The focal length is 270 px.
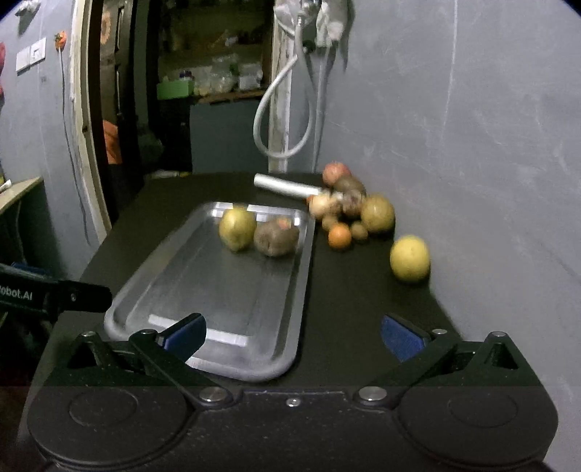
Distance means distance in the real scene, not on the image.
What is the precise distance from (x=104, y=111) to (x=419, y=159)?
1763mm

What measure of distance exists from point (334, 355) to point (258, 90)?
127.1 centimetres

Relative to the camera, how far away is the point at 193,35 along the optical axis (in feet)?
4.660

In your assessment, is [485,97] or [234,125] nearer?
[485,97]

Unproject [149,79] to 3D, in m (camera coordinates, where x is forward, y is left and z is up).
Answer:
(1.496, 1.076, 1.279)

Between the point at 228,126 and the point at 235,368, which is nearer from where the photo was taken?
the point at 235,368

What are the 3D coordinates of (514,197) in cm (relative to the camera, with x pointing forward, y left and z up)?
(19.0, -20.6, 5.1)

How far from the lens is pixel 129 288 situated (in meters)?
0.271

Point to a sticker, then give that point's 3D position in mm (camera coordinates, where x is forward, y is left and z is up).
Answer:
(284, 223), at (349, 14, 37)

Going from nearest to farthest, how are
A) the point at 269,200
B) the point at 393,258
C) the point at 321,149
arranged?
the point at 393,258 → the point at 269,200 → the point at 321,149

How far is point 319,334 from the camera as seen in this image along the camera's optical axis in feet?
0.869

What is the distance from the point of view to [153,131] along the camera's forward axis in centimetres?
150.5

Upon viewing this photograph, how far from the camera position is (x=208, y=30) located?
1.422 m

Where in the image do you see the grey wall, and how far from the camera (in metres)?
(472,145), 0.234 metres

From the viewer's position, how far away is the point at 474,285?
251 mm

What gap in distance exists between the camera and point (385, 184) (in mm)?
440

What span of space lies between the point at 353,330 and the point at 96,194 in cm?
103.2

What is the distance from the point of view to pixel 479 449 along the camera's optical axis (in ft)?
0.101

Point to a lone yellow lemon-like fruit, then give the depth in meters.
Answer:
(409, 258), 0.310 meters

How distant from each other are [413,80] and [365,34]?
0.220 m
